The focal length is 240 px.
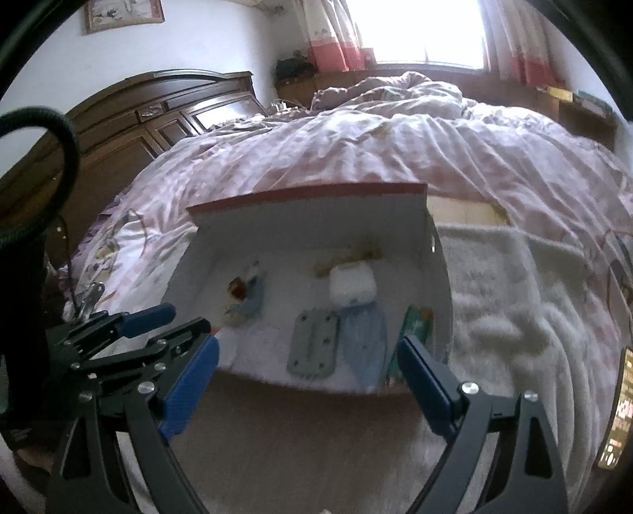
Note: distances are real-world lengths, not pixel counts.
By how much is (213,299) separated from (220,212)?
10.8cm

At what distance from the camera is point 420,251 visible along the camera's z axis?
243mm

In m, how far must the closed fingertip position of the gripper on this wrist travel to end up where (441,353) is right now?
0.094

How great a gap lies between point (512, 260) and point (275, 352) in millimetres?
274

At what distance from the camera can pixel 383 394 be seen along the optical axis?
171 millimetres

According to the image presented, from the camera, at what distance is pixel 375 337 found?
0.194m

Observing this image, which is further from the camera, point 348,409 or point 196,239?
point 196,239

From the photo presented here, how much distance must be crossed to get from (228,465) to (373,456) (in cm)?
12.8

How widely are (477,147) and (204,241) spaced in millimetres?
506

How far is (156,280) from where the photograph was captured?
1.100 ft

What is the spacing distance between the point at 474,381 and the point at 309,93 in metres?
2.462

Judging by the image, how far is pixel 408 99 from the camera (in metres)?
0.736

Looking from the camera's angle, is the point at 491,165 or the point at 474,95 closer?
the point at 491,165

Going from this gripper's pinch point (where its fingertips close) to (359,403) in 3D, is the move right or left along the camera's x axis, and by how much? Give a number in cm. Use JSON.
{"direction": "right", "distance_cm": 4.2}

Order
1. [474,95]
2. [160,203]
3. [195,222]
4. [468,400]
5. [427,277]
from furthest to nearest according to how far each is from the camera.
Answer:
[474,95] > [160,203] > [195,222] > [427,277] > [468,400]

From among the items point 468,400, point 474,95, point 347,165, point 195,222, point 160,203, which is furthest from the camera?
point 474,95

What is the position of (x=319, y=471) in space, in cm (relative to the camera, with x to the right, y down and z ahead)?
(1.0, 16.2, 14.4)

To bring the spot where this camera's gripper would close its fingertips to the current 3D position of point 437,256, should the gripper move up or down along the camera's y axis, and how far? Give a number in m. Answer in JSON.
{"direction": "up", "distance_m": 0.048}

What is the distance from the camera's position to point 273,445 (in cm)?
16.7

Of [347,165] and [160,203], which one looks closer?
[347,165]

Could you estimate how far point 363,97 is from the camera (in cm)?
79.4

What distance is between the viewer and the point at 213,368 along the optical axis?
0.335 feet

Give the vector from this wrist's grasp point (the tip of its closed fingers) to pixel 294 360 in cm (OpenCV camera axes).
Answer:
(-1.2, 4.4, 7.6)

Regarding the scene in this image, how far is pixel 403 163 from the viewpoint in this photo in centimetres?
36.1

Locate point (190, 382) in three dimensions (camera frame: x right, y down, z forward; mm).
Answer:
(-45, 44, 80)

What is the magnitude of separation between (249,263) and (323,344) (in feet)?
0.498

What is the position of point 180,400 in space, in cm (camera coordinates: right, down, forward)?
(-4.5, 4.7, 7.0)
